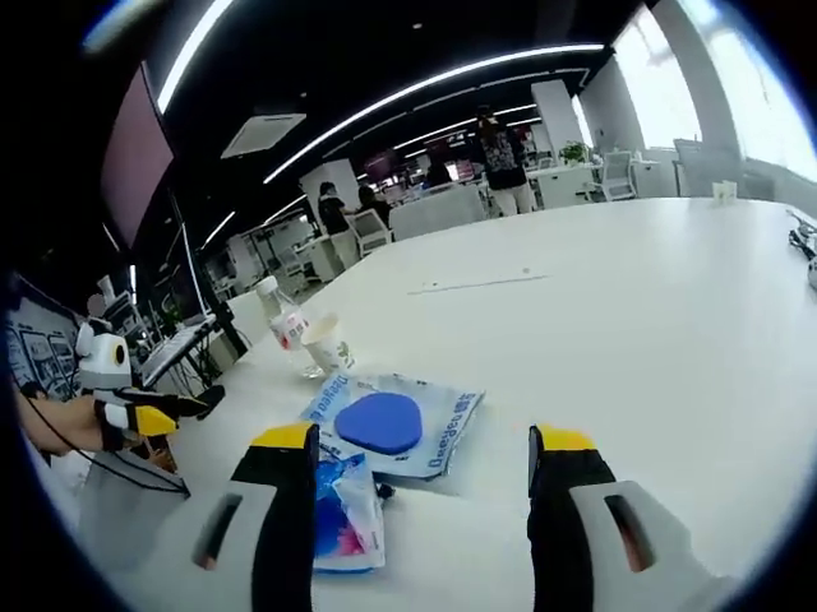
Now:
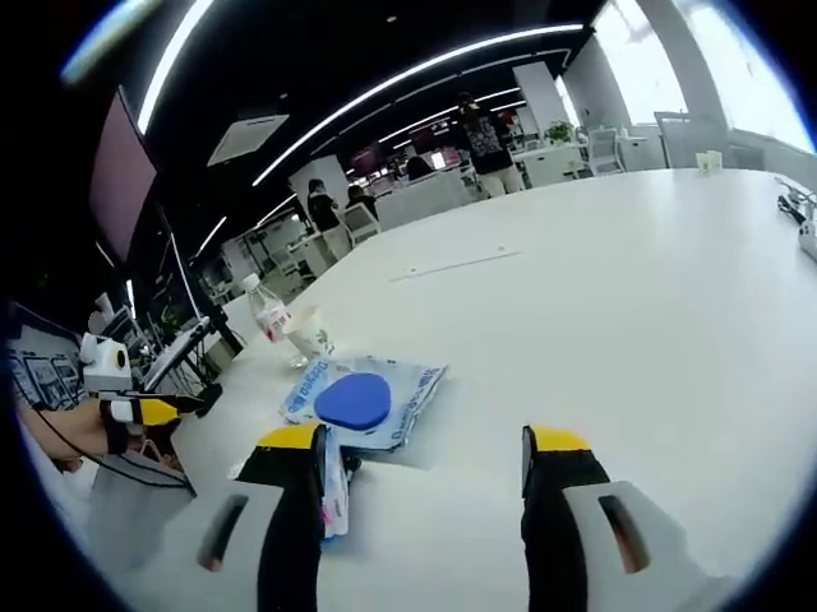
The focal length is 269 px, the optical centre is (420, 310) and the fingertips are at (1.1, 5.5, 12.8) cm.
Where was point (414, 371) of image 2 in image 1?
[447, 395]
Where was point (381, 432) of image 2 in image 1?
[414, 459]
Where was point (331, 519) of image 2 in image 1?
[366, 551]
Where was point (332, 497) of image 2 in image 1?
[368, 529]
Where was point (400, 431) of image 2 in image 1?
[438, 459]
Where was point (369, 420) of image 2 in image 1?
[400, 444]
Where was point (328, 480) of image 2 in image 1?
[358, 504]
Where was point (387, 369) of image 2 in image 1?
[416, 390]
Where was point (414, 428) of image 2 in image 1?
[454, 457]
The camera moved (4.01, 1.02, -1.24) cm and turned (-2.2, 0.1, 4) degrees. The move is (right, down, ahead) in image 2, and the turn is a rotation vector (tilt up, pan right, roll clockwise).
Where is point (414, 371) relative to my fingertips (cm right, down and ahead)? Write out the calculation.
Match in image 1: (447, 395)
Lens distortion: small
Corrected for the turn = (447, 395) rotated by (2.2, -0.1, -4) degrees = (452, 382)
Disparity in x = 452 - 414 = 38 px
Pixels from centre = 452 - 420 = 32 px
Depth = (focal length * move right - pixels from centre * move ahead) / disparity = (269 * 4.01 - 32 * (-1.24)) / 38 = (1078.69 - (-39.68)) / 38 = 1118.37 / 38 = 29.4 cm
Right of the camera = (x - centre x) * depth / focal length = (414 - 420) * 29.4 / 269 = -0.7 cm
Down from the camera = (y - centre y) * depth / focal length = (371 - 310) * 29.4 / 269 = 6.7 cm
From the fingertips = (right, down, depth) - fingertips = (-0.7, 6.7, 29.4) - (1.1, 5.5, 12.8) = (-1.8, 1.2, 16.6) cm
Between the fingers? no
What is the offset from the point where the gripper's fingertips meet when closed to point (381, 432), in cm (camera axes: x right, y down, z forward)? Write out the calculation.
Match in image 1: (414, 459)
Lens distortion: too large to triangulate
Estimated depth ≈ 23.3 cm
Right of the camera ≈ -3.7 cm
Down from the camera ≈ 11.5 cm
From the fingertips = (right, down, depth) - fingertips = (-3.7, 11.5, 23.3) - (1.1, 5.5, 12.8) = (-4.8, 6.0, 10.5) cm
Between the fingers? no
